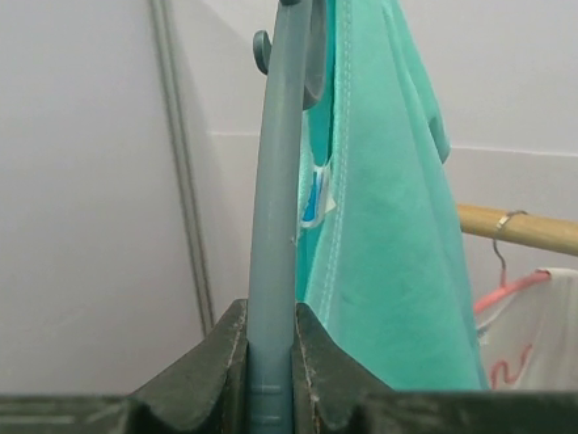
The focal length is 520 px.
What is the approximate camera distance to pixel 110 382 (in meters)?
1.02

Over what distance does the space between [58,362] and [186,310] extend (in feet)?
1.02

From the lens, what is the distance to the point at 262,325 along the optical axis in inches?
4.25

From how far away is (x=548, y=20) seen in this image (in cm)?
62.1

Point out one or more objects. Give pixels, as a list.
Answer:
- teal t-shirt (391, 255)
- blue-grey hanger (271, 321)

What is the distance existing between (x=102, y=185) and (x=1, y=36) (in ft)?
0.96

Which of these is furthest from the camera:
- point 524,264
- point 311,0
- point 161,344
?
point 161,344

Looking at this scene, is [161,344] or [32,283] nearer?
[32,283]

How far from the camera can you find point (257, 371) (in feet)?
0.34

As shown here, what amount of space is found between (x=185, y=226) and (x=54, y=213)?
294 mm

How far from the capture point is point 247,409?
0.326 feet

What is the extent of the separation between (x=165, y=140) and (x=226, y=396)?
1034mm

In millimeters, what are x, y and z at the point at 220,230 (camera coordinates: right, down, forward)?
(-145, 29, 1095)

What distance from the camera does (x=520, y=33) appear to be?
645mm

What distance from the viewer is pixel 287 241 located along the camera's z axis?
0.12 meters

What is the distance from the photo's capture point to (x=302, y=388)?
80mm

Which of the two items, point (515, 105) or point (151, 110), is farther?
point (151, 110)

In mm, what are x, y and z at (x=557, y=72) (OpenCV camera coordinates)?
(321, -172, 630)
